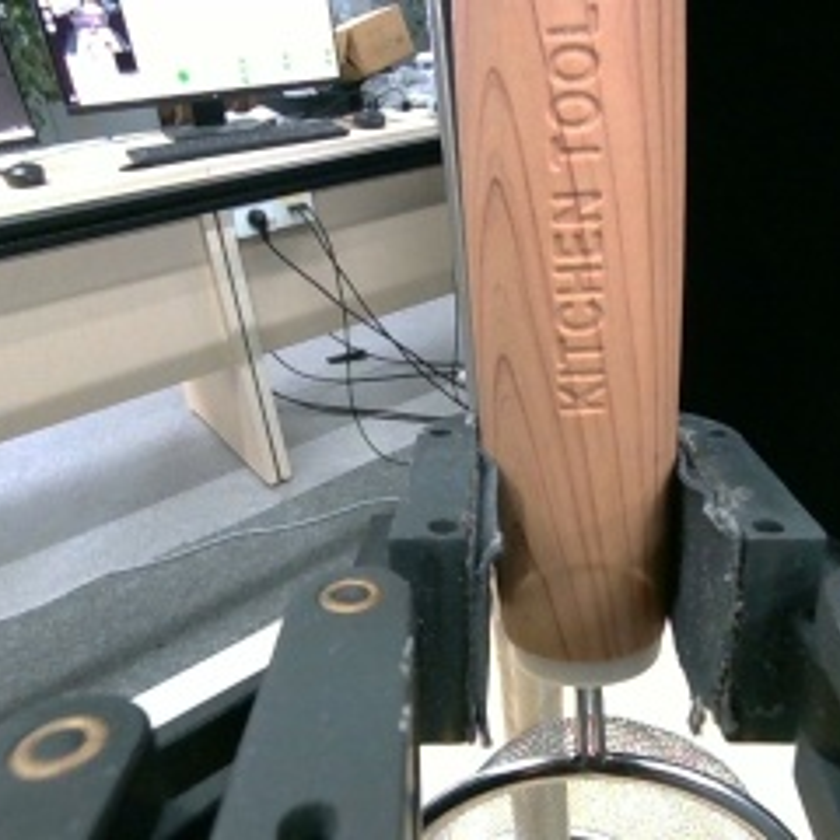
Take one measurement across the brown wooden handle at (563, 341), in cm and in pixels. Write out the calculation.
Actual size ≈ 2.5 cm
Endpoints: (474, 341), (680, 341)
Apparent size = 680 - 474 = 206 px
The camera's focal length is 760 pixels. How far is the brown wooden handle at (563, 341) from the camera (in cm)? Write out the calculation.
Distance from the camera = focal length × actual size / apparent size = 760 × 2.5 / 206 = 9.2 cm
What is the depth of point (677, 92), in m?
0.086
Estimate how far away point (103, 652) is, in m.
1.391
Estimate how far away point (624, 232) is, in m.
0.085
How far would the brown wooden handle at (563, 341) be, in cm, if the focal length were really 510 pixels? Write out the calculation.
Distance from the camera = focal length × actual size / apparent size = 510 × 2.5 / 206 = 6.2 cm
